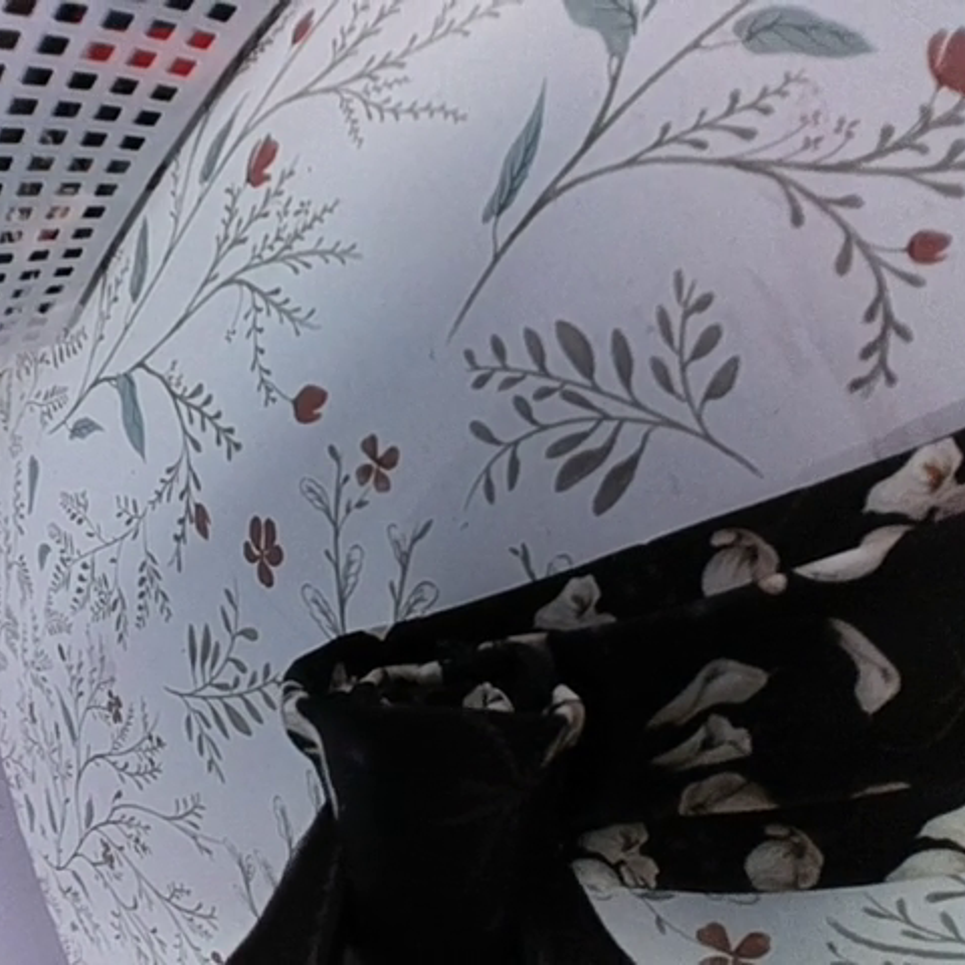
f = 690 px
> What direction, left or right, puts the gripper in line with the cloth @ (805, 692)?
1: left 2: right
2
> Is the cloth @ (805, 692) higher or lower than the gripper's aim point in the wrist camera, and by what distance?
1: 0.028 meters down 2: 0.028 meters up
2
